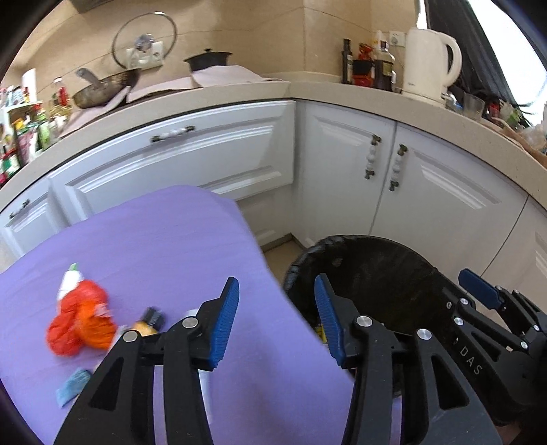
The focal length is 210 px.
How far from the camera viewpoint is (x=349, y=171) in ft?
1.84

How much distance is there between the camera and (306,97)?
54.7cm

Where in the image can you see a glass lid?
(146, 38)

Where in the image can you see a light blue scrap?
(71,387)

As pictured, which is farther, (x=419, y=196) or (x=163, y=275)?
(x=419, y=196)

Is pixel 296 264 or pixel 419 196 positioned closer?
pixel 296 264

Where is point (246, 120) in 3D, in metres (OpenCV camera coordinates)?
(-0.086, -0.315, 0.542)

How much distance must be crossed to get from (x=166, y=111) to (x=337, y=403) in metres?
0.63

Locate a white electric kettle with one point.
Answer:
[430,62]

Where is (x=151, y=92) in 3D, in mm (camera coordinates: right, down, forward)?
(-355, -392, 424)

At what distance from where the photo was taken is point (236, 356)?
13.7cm

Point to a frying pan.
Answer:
(102, 88)

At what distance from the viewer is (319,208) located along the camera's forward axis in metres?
0.75

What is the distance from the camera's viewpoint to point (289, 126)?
0.63 m

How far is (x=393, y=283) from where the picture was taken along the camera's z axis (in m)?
0.34

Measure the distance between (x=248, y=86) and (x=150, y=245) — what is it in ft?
1.72

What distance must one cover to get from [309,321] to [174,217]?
0.29 m

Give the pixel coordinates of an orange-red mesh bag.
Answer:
(80, 319)

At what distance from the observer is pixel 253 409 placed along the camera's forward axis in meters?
0.10

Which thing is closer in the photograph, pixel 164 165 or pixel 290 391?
pixel 290 391

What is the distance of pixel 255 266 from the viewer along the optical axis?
0.21 m

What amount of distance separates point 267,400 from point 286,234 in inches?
35.80
